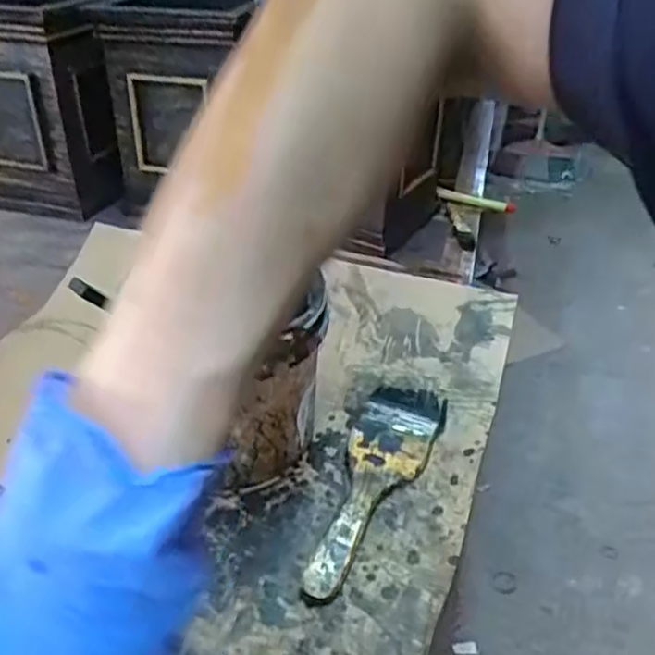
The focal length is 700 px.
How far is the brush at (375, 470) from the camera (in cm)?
62.0
